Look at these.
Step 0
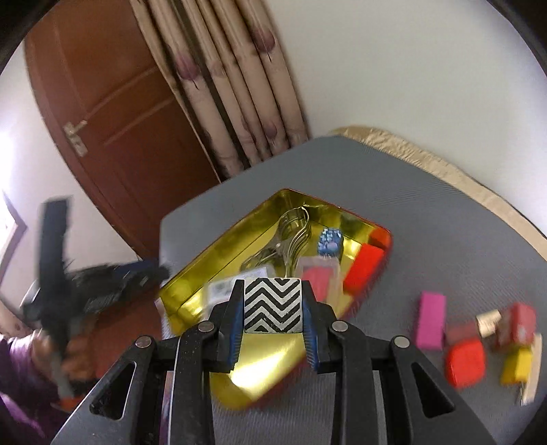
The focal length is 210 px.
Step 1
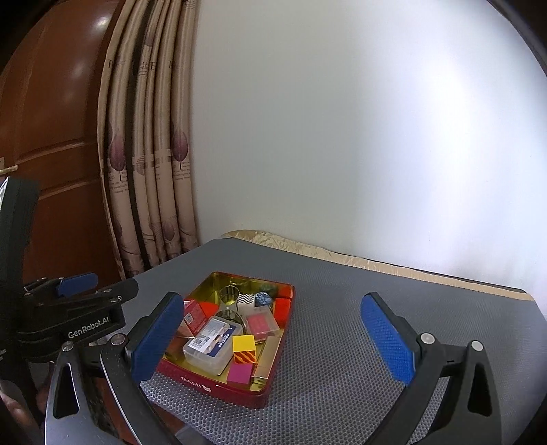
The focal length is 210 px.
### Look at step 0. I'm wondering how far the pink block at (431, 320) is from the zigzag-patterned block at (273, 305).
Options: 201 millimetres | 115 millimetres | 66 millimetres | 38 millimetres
201 millimetres

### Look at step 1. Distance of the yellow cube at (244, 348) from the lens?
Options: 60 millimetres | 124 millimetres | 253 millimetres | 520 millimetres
253 millimetres

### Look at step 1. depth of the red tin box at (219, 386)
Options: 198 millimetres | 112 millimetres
198 millimetres

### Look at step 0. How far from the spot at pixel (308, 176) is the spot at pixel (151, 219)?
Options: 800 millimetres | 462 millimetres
800 millimetres

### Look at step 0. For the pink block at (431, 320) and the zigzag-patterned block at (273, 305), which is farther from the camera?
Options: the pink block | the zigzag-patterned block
the pink block

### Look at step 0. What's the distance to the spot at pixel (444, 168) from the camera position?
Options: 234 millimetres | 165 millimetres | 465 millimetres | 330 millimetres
330 millimetres

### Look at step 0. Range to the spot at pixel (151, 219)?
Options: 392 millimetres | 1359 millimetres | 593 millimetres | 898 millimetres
898 millimetres

